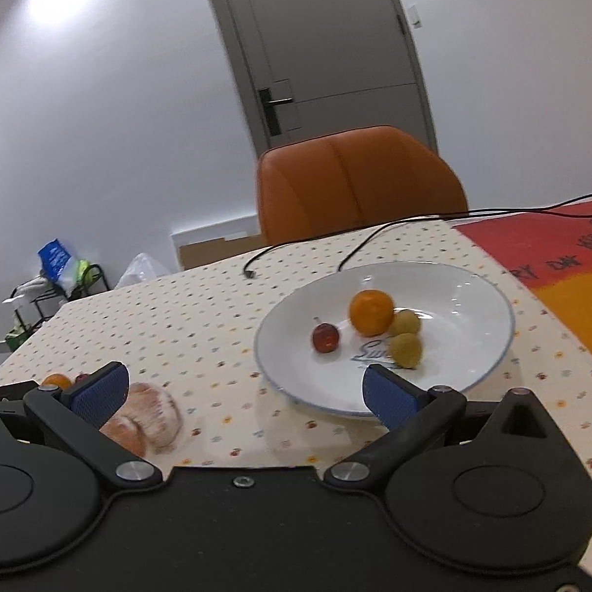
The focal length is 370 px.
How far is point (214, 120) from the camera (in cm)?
163.6
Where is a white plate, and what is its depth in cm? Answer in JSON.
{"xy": [466, 334], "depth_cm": 25.7}
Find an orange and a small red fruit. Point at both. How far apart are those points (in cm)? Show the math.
Orange: at (370, 311), depth ≈ 29.6 cm
Small red fruit: at (324, 336), depth ≈ 30.2 cm
Offset in the image plane ≈ 4.4 cm
Depth offset = 30.2 - 29.6 = 0.6 cm
Total distance = √(offset in the image plane² + depth offset²) = √(4.4² + 0.6²) = 4.4 cm
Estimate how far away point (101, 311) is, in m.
0.570
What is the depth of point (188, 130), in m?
1.665
